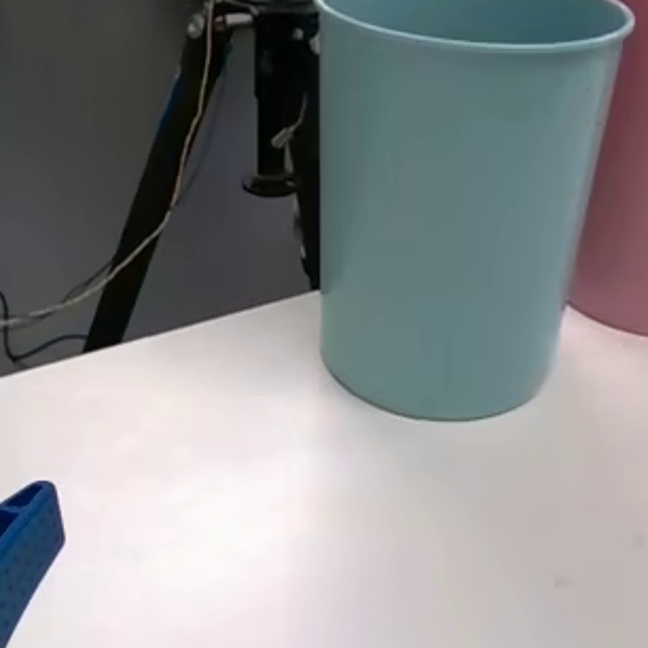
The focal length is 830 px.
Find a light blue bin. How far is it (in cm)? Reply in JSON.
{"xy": [460, 149], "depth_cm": 38.5}
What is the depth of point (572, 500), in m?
0.425
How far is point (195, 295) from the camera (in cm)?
208.6
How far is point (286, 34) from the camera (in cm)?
81.6
